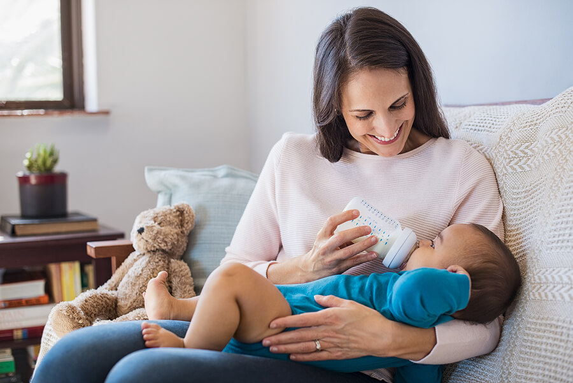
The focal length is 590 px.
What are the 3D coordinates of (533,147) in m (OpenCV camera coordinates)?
(0.50, -0.09, 1.18)

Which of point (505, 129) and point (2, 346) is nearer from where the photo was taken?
point (505, 129)

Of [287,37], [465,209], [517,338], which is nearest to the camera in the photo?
[517,338]

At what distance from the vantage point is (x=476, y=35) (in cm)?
158

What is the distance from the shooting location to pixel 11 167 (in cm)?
251

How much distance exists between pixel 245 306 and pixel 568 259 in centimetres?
55

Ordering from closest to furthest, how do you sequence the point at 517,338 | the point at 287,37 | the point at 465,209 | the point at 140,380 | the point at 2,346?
the point at 140,380 < the point at 517,338 < the point at 465,209 < the point at 2,346 < the point at 287,37

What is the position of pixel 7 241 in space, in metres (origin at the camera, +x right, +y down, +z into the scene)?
(-0.98, 0.17, 2.07)

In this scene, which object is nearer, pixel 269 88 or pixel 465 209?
pixel 465 209

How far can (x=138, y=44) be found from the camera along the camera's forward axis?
2678 millimetres

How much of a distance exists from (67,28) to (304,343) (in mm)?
2222

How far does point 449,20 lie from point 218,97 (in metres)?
1.45

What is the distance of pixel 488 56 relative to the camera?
1.55 metres

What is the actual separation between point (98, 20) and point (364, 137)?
1.71 meters

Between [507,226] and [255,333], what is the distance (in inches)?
22.4

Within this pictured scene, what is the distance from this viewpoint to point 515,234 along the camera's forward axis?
118 cm

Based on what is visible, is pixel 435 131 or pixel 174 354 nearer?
pixel 174 354

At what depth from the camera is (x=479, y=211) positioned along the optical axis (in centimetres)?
123

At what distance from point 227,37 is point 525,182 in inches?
79.0

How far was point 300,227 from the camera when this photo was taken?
136cm

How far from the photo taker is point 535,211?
44.4 inches

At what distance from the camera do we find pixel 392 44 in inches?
49.6

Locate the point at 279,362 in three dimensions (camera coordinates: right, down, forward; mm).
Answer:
(-12, 290, 995)
